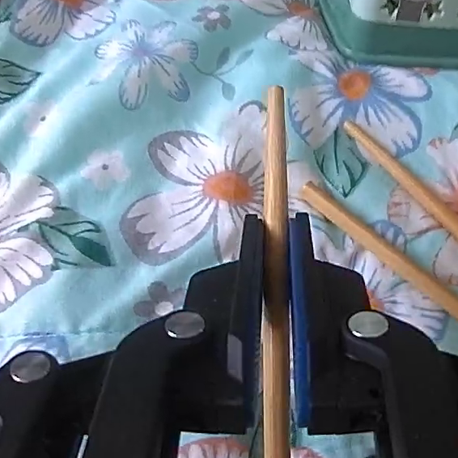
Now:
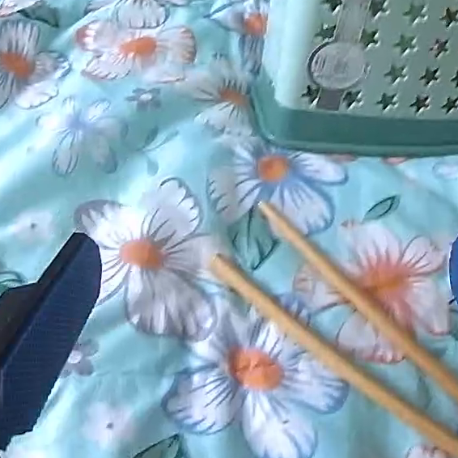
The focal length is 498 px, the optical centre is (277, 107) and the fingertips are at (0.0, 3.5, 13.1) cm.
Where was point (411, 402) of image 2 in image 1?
out of view
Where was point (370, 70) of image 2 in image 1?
out of view
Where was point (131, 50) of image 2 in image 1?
out of view
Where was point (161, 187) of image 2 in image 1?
[240, 112]
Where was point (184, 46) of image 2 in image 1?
out of view
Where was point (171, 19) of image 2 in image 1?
out of view
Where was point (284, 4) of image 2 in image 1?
out of view
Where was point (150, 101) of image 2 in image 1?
[218, 19]
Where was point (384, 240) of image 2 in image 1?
out of view
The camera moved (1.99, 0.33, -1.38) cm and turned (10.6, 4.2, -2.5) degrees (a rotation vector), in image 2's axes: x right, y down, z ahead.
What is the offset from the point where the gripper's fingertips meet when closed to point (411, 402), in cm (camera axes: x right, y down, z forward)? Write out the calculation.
Match in image 1: out of view, so can't triangulate
Depth by eye ≈ 15.8 cm
Right of the camera ≈ 5.0 cm
Down from the camera ≈ 11.0 cm
Offset = (right, down, depth) − fingertips = (5.0, 11.0, 15.8) − (0.0, 3.5, 13.1) = (5.0, 7.5, 2.7) cm
Would closing now pinch that exact spot? no
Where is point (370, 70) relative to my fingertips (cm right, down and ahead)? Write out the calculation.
Match in image 1: out of view, so can't triangulate
Depth by eye ≈ 23.1 cm
Right of the camera = (x − centre x) × depth / focal length = (370 − 277) × 23.1 / 498 = 4.3 cm
Down from the camera = (y − centre y) × depth / focal length = (70 − 107) × 23.1 / 498 = -1.7 cm
Offset = (right, down, depth) − fingertips = (4.3, -1.7, 23.1) − (0.0, 3.5, 13.1) = (4.3, -5.2, 10.0) cm
Would closing now pinch that exact spot? no
